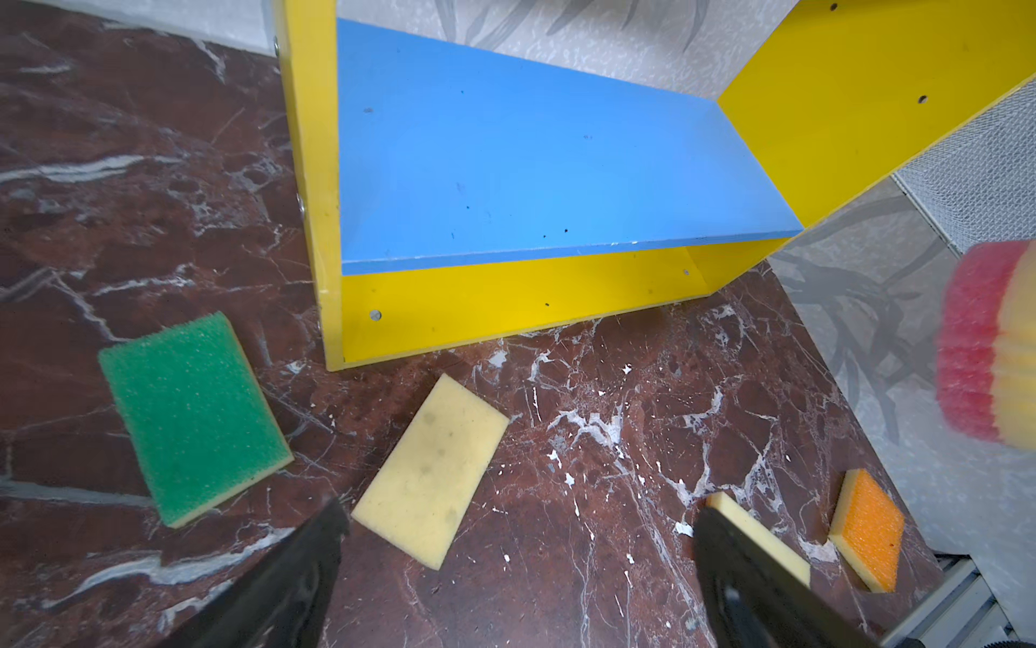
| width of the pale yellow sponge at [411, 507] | 6.8cm. |
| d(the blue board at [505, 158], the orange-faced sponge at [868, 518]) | 56.9cm. |
